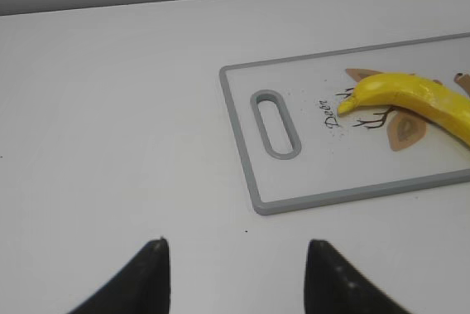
If the goal is to get the banana near (415, 94) nearer the photo's vertical midline, should I tap its left or right side? -> right
If a crop mistakenly cut the part of the cutting board near (307, 157) out of the photo, which half was kept, left or right? -> left
Say the banana near (415, 94) is blown leftward. Does it drift toward the edge or the middle of the image? -> the middle
